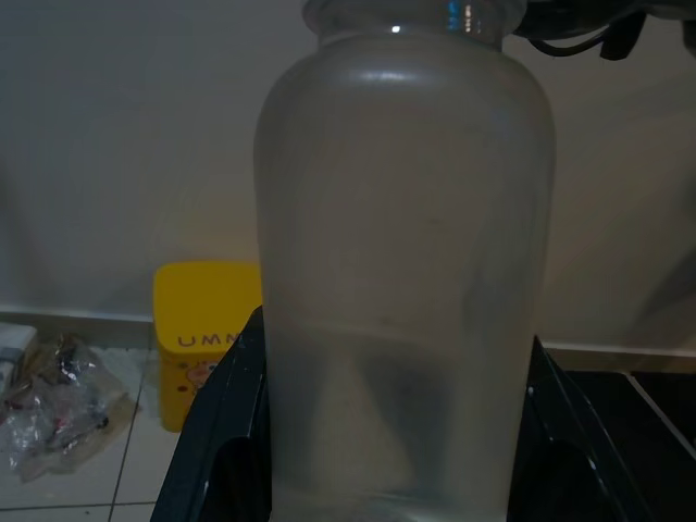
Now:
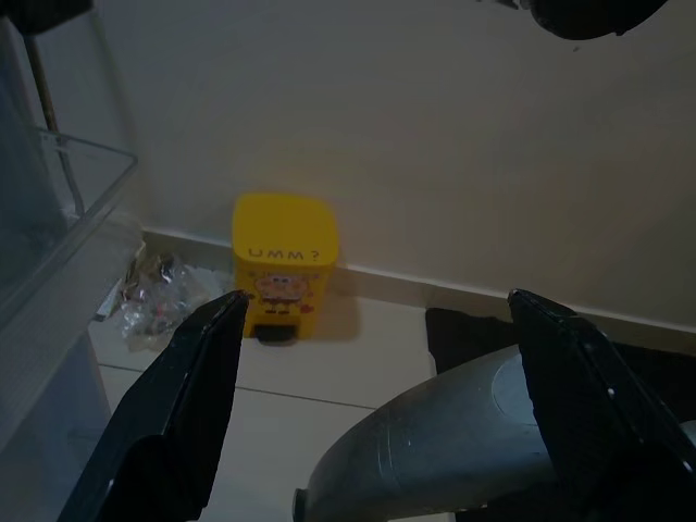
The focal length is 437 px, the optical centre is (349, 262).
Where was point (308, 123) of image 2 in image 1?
[238, 182]
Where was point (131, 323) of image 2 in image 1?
[22, 444]
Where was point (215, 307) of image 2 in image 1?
on the gripper
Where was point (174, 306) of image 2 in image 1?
[82, 410]
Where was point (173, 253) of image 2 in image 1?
[75, 339]
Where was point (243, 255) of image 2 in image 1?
[170, 345]
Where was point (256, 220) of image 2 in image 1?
[182, 298]
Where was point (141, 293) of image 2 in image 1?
[36, 399]
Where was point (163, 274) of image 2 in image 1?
[64, 369]
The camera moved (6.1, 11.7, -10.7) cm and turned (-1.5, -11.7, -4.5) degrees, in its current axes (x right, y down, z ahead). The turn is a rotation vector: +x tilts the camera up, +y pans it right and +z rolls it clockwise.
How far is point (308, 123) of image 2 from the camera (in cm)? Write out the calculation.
Match in image 1: (238, 182)
Lens distortion: small
Without the rotation = (238, 182) rotated by (1.5, 11.7, 4.5) degrees = (336, 168)
Parallax in y = 168 − 123 = 45 px
Pixels from centre = 168 − 262 = -94 px
Depth = (focal length × move down − pixels from centre × move ahead) / parallax = (437 × 11.7 − (-94) × (-10.7)) / 45 = (5112.9 − 1005.8) / 45 = 4107.1 / 45 = 91.3 cm
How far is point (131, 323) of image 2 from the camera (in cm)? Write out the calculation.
Match in image 1: (22, 444)
Lens distortion: small
Without the rotation = (22, 444) rotated by (1.5, 11.7, 4.5) degrees = (136, 391)
Parallax in y = 391 − 323 = 68 px
Pixels from centre = 391 − 262 = 129 px
Depth = (focal length × move down − pixels from centre × move ahead) / parallax = (437 × 11.7 − 129 × (-10.7)) / 68 = (5112.9 − (-1380.3)) / 68 = 6493.2 / 68 = 95.5 cm
